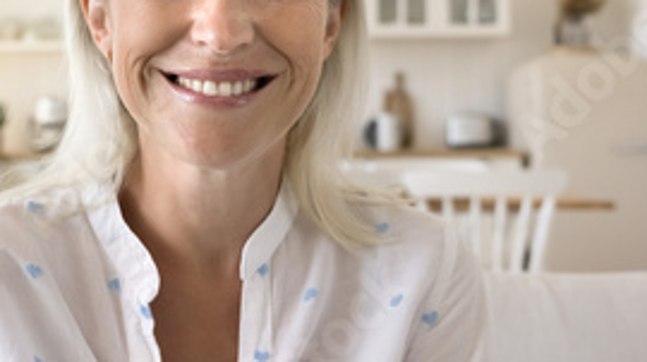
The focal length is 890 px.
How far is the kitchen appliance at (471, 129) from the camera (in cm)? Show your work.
Edges: (445, 129), (504, 129)
Real span ≈ 33.6 cm
Span in pixels = 504 − 445 = 59 px
Distance = focal length × real span ÷ span in pixels = 890 × 33.6 ÷ 59 = 506.8 cm
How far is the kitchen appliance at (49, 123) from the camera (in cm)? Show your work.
Edges: (55, 96), (40, 152)
Real span ≈ 33.6 cm
Span in pixels = √((55 − 40)² + (152 − 96)²) = 58 px
Distance = focal length × real span ÷ span in pixels = 890 × 33.6 ÷ 58 = 515.6 cm
